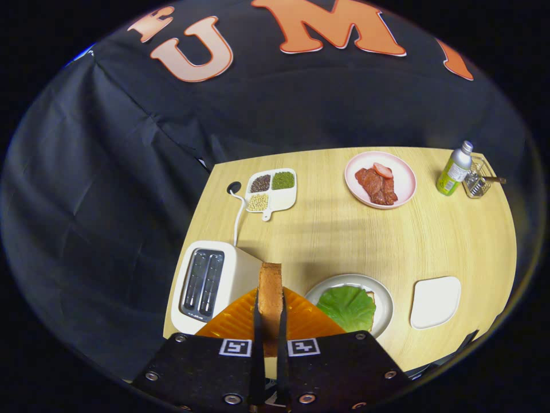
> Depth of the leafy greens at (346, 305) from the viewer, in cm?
roughly 30.6 centimetres
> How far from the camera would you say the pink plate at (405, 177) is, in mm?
roughly 450 millimetres
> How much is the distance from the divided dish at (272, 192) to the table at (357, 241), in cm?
roughly 29.1 centimetres
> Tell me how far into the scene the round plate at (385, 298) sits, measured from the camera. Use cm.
roughly 29.3 centimetres
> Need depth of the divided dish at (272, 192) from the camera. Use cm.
roughly 56.3 centimetres
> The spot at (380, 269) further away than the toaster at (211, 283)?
yes
